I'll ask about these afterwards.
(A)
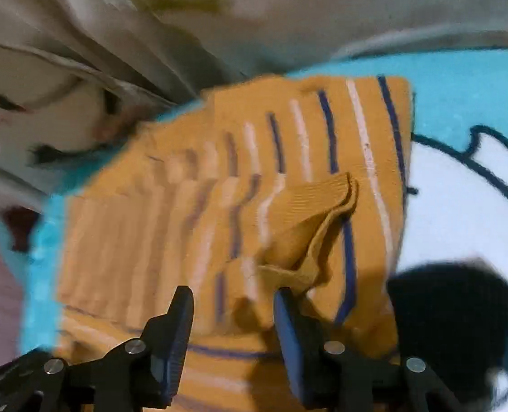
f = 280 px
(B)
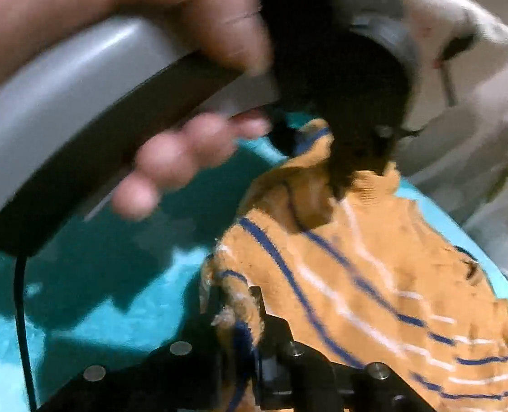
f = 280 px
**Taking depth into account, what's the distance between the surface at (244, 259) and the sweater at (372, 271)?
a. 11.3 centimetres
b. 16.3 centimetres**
a.

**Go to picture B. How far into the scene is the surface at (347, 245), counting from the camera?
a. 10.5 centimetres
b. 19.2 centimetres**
b.

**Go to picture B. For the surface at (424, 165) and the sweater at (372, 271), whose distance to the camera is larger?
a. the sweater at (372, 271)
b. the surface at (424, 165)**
b.

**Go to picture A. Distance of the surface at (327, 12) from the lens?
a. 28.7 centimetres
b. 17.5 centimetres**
b.

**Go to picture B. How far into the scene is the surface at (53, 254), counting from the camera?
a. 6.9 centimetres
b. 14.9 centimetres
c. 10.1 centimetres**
b.

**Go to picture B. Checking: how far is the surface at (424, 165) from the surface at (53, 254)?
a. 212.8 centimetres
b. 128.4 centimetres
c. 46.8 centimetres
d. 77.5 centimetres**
c.

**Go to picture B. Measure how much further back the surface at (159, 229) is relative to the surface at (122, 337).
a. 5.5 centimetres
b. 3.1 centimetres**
a.

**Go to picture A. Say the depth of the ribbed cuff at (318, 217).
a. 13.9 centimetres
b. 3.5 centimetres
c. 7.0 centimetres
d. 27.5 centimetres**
a.

